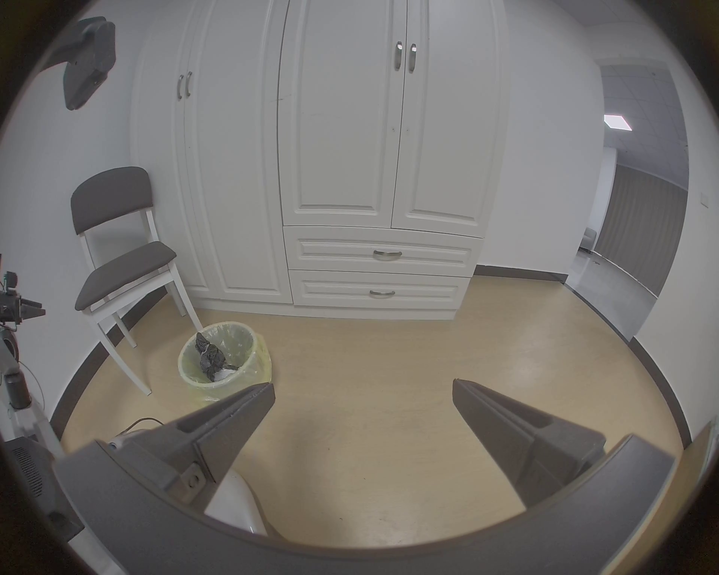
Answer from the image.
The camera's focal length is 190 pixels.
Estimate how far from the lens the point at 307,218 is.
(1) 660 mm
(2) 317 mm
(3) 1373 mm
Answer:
1
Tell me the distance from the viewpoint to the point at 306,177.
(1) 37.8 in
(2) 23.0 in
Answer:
2
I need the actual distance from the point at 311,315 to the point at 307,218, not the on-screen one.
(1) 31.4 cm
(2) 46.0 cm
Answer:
2
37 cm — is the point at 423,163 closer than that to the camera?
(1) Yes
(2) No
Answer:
2
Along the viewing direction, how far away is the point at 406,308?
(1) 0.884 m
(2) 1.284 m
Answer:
1
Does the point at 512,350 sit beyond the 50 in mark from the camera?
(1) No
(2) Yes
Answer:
1
